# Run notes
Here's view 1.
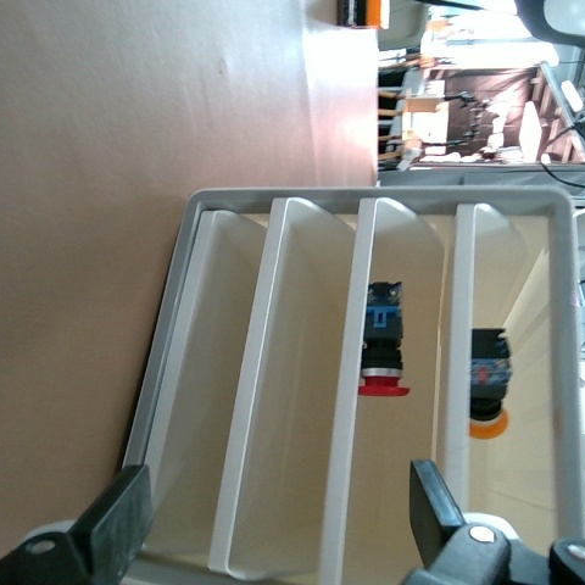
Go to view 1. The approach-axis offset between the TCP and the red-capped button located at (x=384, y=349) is 160 mm.
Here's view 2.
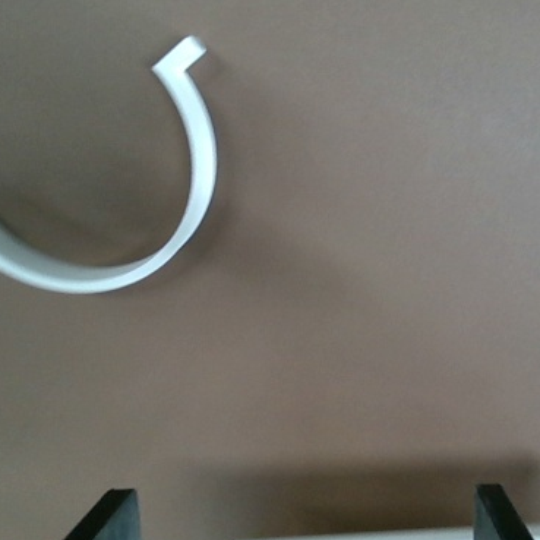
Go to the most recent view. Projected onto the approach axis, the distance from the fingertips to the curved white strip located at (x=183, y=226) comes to 178 mm.
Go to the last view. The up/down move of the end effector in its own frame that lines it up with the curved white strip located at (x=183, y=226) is 81 mm up.
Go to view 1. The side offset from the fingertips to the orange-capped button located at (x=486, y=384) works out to 123 mm to the right.
